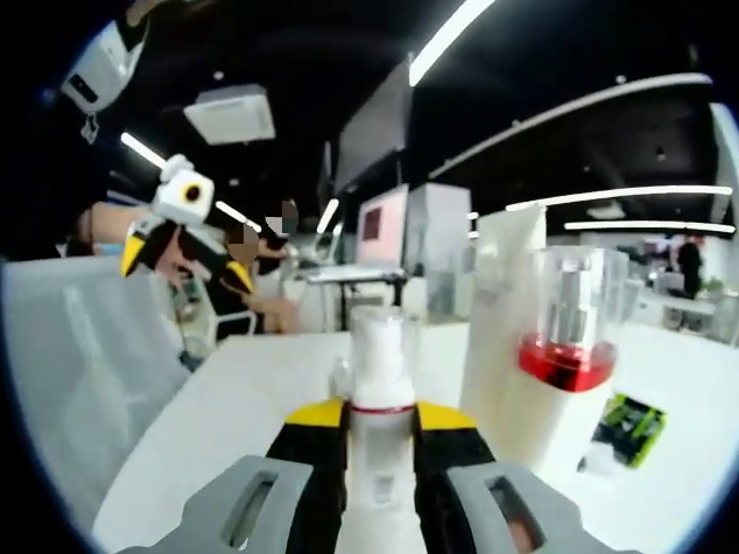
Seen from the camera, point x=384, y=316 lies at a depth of 3.9 inches.
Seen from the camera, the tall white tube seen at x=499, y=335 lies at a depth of 4.2 inches.
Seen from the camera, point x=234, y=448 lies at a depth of 6.1 inches.
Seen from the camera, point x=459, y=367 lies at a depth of 13.7 inches.
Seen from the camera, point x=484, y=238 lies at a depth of 5.3 inches.
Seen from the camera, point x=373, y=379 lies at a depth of 3.7 inches.
